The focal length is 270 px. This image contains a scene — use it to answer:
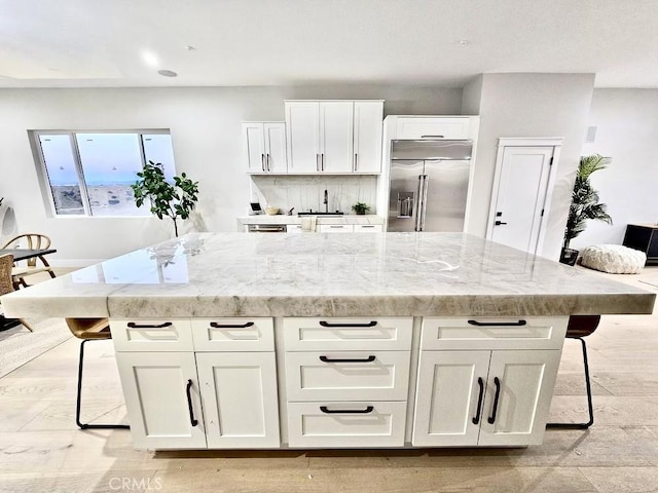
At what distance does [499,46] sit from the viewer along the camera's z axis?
9.16ft

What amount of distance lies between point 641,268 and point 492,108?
10.8 ft

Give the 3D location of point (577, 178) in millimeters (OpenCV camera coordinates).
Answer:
(3655, -1007, 4031)

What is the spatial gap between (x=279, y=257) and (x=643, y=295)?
1.51 meters

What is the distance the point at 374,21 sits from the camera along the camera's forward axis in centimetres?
236

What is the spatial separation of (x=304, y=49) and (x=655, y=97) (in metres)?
5.50

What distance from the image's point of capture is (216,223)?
14.7 feet

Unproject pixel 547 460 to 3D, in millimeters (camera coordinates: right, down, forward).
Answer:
(1075, 1055, 1348)

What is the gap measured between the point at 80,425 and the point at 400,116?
4080mm

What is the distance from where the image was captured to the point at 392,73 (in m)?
3.55

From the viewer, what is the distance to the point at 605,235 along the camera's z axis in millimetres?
4680

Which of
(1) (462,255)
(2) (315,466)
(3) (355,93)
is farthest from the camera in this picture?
(3) (355,93)

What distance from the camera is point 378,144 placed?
12.8ft

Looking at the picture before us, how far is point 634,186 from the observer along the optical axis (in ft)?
14.8

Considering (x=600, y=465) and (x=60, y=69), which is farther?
(x=60, y=69)

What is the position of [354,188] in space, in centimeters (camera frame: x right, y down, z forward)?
(40, -92, 432)

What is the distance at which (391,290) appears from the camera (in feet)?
3.46

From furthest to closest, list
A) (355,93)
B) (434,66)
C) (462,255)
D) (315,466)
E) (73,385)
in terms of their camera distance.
(355,93)
(434,66)
(73,385)
(462,255)
(315,466)

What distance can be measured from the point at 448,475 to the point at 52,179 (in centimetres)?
630

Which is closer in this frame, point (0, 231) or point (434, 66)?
point (434, 66)

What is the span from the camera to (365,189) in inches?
170

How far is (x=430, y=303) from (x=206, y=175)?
14.0 feet

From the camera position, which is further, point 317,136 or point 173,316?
point 317,136
